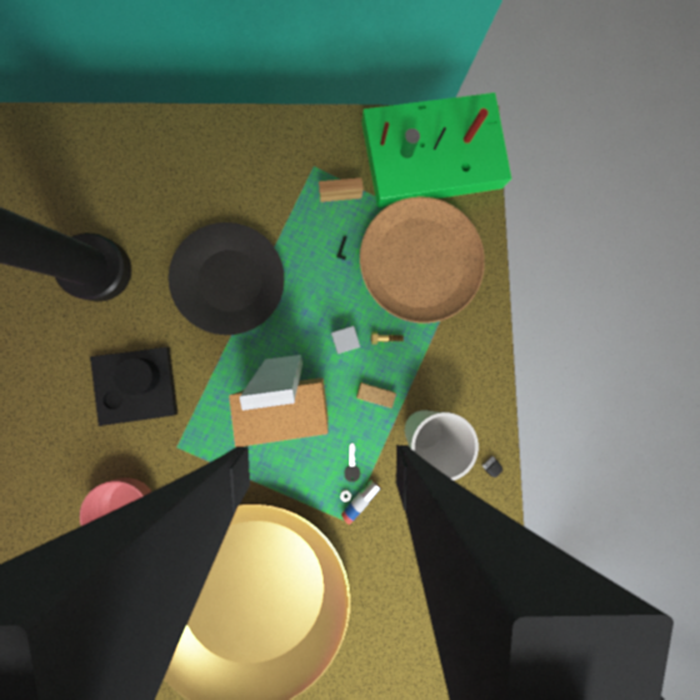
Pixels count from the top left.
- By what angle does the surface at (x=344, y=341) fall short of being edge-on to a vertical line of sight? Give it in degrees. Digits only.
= 90
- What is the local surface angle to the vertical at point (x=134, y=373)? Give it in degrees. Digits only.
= 90
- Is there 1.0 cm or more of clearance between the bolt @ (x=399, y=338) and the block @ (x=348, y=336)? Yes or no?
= yes
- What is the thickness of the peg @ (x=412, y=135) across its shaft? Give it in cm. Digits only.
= 2.0
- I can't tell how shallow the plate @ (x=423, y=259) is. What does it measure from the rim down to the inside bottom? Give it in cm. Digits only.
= 1.4
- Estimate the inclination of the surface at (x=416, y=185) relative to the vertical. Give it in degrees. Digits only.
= 89
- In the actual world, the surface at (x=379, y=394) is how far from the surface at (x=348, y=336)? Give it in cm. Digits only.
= 9.3
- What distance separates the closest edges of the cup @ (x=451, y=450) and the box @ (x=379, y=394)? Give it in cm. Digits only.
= 3.0
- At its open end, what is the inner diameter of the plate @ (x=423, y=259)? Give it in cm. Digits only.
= 17.8
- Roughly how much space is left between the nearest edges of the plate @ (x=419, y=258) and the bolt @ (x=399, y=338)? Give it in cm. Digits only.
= 2.2
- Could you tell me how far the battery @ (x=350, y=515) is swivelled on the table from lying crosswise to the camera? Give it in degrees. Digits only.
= 47
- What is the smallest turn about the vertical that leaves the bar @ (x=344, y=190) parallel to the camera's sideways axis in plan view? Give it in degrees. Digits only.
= 7
